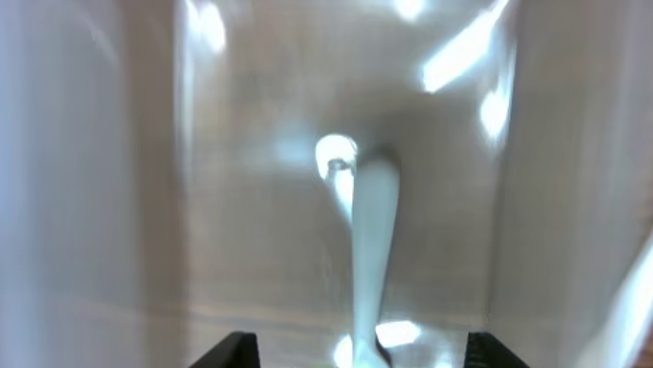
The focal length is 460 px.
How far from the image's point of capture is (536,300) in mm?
219

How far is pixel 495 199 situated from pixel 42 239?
241 mm

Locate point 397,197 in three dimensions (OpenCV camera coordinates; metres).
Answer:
(0.035, 0.007, 0.221)

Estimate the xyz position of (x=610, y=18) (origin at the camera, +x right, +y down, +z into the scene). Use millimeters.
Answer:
(126, -73, 194)

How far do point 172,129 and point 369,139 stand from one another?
0.324 feet

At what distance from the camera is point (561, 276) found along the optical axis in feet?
0.71

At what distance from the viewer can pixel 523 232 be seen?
0.21 metres

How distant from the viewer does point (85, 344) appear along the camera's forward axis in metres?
0.26

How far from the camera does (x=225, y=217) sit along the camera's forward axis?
236 mm

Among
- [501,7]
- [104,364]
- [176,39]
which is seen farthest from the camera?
[104,364]

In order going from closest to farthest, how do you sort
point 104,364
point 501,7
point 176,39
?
point 501,7, point 176,39, point 104,364

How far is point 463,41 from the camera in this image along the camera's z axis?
0.20m

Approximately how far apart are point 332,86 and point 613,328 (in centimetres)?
18.3

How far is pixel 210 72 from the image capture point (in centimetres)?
22.4

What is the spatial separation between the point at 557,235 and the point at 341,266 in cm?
10.7

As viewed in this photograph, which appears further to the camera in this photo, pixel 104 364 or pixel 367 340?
pixel 104 364

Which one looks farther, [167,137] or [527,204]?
[167,137]

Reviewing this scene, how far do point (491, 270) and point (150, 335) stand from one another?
7.35 inches

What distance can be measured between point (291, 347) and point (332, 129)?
0.387 feet

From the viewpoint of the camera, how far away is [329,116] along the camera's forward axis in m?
0.22

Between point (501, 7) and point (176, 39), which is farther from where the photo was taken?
point (176, 39)

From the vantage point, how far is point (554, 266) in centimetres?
21.5

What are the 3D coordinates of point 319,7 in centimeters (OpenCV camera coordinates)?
(-0.3, -8.1, 21.1)
